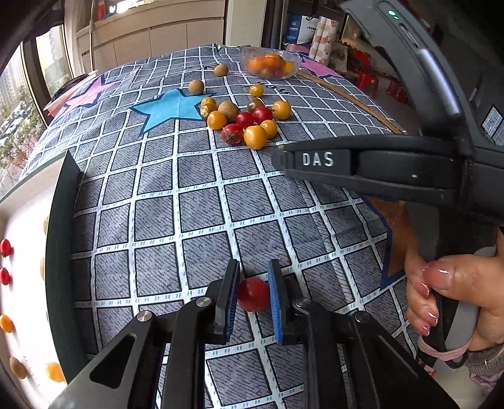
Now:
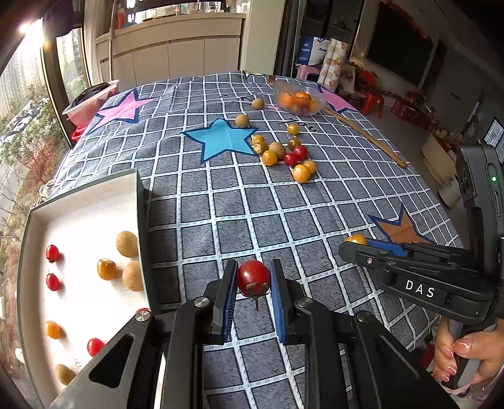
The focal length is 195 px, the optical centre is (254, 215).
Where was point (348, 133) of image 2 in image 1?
[329, 97]
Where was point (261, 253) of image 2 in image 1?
[183, 241]
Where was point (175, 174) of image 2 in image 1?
[111, 151]
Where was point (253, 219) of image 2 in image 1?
[180, 195]
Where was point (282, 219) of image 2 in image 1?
[220, 193]
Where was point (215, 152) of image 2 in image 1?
[158, 122]
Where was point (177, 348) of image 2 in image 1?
on the gripper
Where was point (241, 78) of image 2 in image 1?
[212, 51]
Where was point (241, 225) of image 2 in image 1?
[164, 204]
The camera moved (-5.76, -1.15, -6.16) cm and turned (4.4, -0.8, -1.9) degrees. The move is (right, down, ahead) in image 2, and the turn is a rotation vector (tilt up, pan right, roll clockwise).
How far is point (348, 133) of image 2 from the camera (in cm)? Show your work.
Match in image 1: (329, 97)
Lens distortion: too large to triangulate
Depth ≈ 36.9 cm
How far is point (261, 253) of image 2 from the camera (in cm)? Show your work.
Match in image 1: (183, 241)
Lens distortion: small
Without the rotation = (183, 241) rotated by (-4.4, 0.8, 1.9) degrees = (184, 254)
Disparity in x = 184 − 261 = -77 px
Pixels from centre = 184 − 254 = -70 px
Depth = (focal length × move right − pixels from centre × move ahead) ÷ disparity = (195 × (-5.76) − (-70) × (-6.16)) ÷ (-77) = (-1123.2 − 431.2) ÷ (-77) = -1554.4 ÷ (-77) = 20.2 cm
